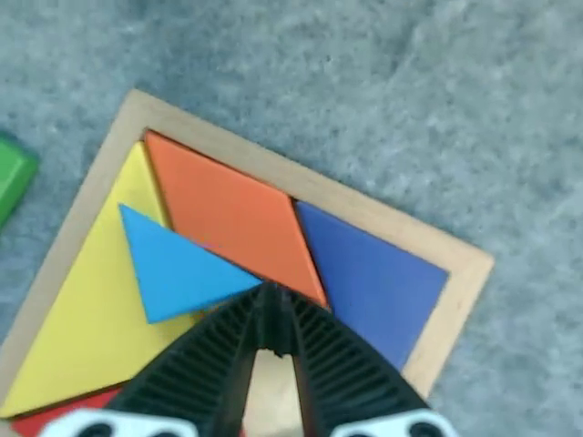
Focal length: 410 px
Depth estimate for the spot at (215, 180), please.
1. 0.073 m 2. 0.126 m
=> 2
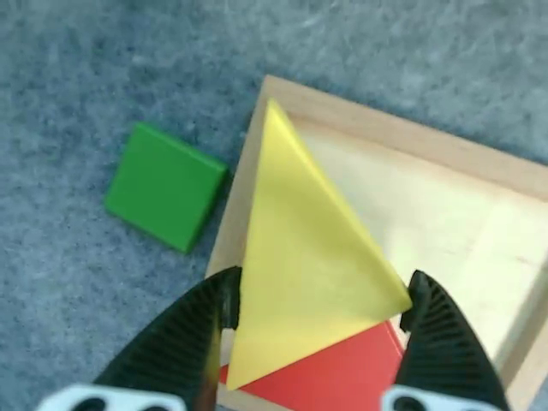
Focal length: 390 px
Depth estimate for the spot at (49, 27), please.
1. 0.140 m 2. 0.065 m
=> 1
